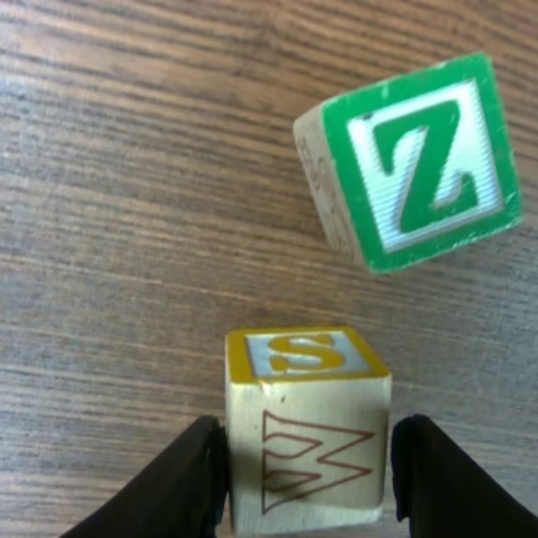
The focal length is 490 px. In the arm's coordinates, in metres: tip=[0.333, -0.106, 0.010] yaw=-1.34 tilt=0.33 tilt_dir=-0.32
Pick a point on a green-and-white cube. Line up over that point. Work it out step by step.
Green-and-white cube: at (404, 150)
Where the gripper would land: (312, 442)
Offset right in the image ≈ 0.013 m
Offset up in the image ≈ 0.055 m
Image right, in the arm's axes = (cos(yaw), sin(yaw)) = (cos(-1.34), sin(-1.34)) = (0.229, -0.973)
Image up, in the arm's axes = (-sin(yaw), cos(yaw)) = (0.973, 0.229)
Move = offset right × image right + offset up × image up = 0.013 × (0.229, -0.973) + 0.055 × (0.973, 0.229) = (0.056, 0.000) m
Goal = tip + move = (0.333, -0.106) + (0.056, 0.000) = (0.389, -0.106) m
Length of the move = √(0.056² + 0.000²) = 0.056 m
Already lined up (within 0.02 m)? 0.056 ≥ 0.02, so no
